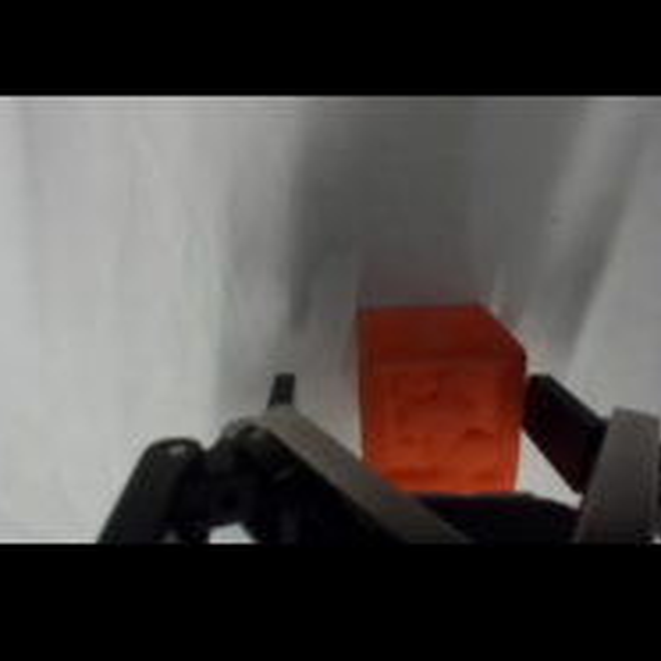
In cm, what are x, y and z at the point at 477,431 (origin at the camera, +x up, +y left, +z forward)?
(-3.5, -5.1, 15.1)

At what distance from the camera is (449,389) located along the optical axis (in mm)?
147

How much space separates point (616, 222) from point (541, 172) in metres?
0.04

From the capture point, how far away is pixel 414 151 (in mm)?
167

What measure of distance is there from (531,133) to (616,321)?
0.09 metres

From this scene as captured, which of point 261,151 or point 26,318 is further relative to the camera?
point 26,318

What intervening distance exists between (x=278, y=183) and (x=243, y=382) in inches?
3.61

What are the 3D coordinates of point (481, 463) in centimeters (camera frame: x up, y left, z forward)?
(-4.8, -5.4, 15.5)

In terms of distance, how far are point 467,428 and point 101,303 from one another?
0.537ft

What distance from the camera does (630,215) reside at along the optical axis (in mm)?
172

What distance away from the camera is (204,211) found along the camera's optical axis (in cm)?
17.8

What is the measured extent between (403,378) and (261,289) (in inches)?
3.03

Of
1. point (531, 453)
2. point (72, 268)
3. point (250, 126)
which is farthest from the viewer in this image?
point (531, 453)

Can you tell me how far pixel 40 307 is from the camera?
195mm

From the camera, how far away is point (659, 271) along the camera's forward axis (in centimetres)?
17.9

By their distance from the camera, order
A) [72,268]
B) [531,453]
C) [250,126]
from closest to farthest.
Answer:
[250,126] < [72,268] < [531,453]

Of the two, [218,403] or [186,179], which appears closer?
[186,179]

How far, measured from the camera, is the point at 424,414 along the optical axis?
15.0 centimetres

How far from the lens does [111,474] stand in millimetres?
224

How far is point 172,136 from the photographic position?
0.553 ft

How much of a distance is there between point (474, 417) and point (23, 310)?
0.20 metres

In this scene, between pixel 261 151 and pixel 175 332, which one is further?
pixel 175 332

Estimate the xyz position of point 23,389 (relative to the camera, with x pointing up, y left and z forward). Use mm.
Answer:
(-29, 151, 209)
